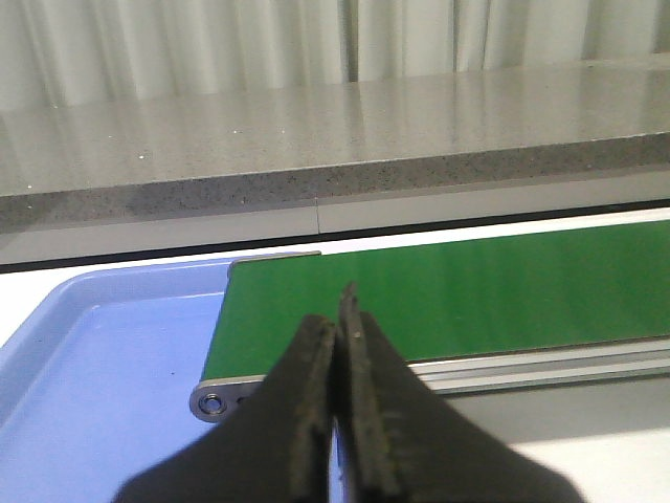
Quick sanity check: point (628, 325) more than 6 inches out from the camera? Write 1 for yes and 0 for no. 1
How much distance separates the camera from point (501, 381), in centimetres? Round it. 31 centimetres
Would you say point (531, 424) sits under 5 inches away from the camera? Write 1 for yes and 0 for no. 0
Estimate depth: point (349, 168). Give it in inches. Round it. 23 inches
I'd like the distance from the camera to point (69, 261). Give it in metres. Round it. 0.61 metres
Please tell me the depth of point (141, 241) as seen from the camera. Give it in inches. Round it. 24 inches
